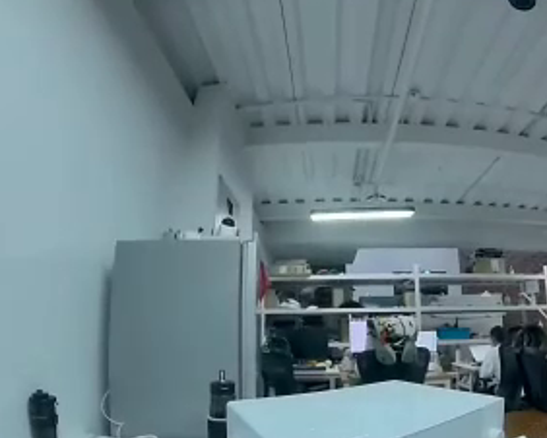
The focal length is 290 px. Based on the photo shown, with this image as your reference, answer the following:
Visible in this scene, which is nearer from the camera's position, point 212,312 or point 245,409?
point 245,409

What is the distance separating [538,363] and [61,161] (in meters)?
2.260

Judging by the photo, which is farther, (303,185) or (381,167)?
(303,185)

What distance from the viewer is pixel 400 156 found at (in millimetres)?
2919

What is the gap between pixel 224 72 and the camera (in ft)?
7.010

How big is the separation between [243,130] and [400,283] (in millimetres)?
2710

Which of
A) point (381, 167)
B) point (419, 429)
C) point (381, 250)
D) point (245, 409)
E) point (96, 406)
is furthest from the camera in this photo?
point (381, 250)

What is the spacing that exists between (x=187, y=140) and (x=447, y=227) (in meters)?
3.552

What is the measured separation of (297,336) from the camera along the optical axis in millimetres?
3129

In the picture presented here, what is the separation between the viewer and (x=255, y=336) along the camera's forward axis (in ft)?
3.143

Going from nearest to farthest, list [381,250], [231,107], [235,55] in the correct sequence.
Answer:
[235,55] < [231,107] < [381,250]

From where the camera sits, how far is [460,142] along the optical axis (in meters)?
2.319

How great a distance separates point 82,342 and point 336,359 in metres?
2.846

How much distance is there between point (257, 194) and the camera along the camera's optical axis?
154.29 inches

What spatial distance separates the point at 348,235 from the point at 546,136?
2.645 m

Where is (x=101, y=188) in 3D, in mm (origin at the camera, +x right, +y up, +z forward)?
(-709, 151, 1185)

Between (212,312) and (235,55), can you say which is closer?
(212,312)

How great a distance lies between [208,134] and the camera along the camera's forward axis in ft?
6.668

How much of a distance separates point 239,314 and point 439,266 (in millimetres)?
3787

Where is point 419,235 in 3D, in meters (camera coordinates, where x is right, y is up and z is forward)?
(2.039, -0.157, 3.847)

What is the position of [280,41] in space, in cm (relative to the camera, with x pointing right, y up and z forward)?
(2.4, 116.2, 188.7)

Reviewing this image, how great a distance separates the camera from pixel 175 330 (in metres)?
0.967

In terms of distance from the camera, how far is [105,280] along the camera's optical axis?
1131mm
